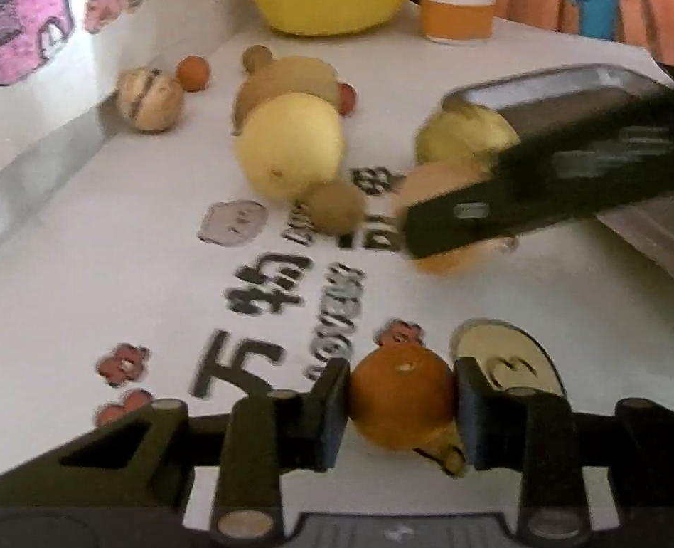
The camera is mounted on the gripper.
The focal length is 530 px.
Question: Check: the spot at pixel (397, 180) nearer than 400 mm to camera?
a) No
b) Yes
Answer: b)

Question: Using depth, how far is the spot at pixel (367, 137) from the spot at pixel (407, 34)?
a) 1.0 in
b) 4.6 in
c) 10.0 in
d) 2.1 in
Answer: c)

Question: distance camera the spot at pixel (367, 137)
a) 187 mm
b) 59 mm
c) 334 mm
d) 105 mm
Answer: c)

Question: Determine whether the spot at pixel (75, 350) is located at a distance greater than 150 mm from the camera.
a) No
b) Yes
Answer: b)

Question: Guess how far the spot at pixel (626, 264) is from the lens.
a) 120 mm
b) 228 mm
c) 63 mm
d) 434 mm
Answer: b)

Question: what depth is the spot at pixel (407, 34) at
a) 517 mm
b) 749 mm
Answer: a)

